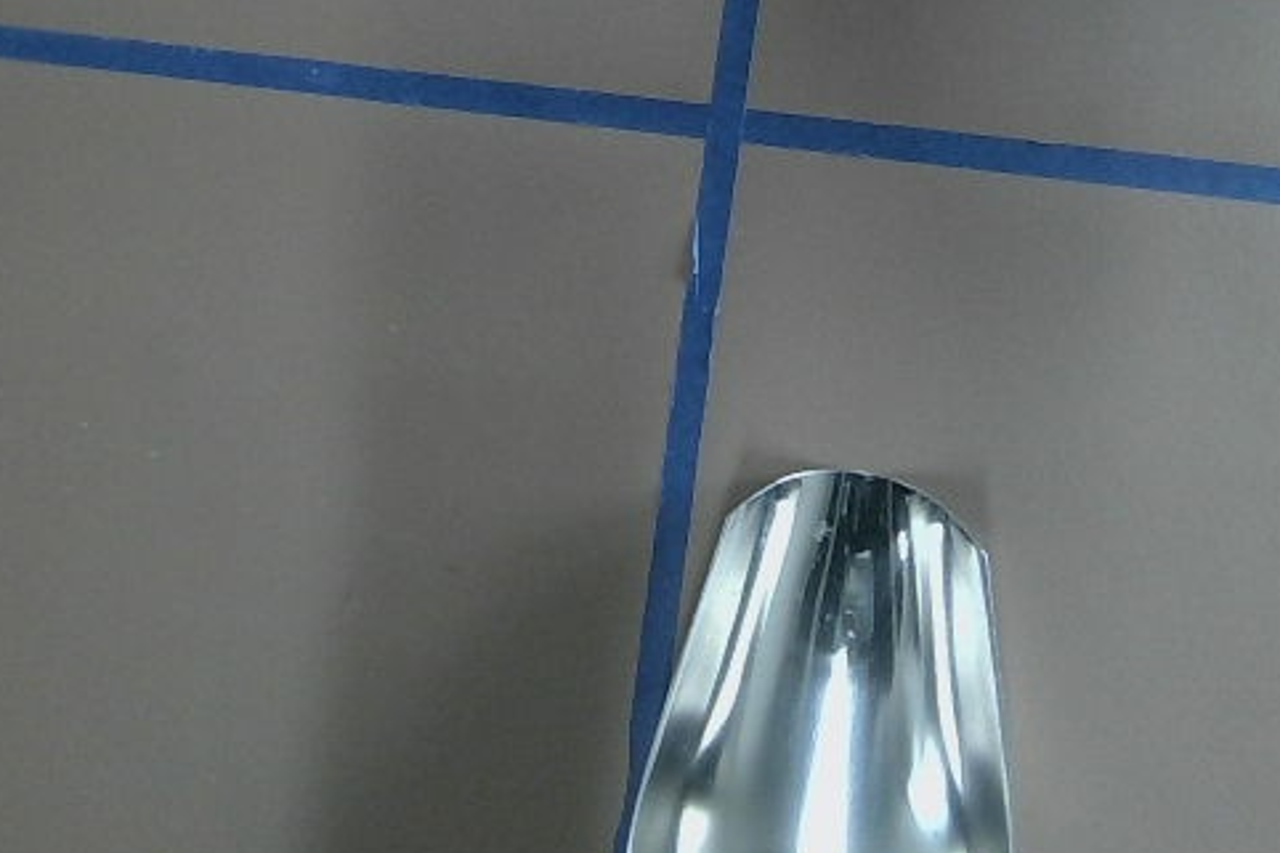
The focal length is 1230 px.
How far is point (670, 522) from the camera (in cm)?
35.4
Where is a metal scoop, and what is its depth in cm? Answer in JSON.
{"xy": [824, 793], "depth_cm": 32.4}
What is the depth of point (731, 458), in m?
0.352
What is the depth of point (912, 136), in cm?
34.8
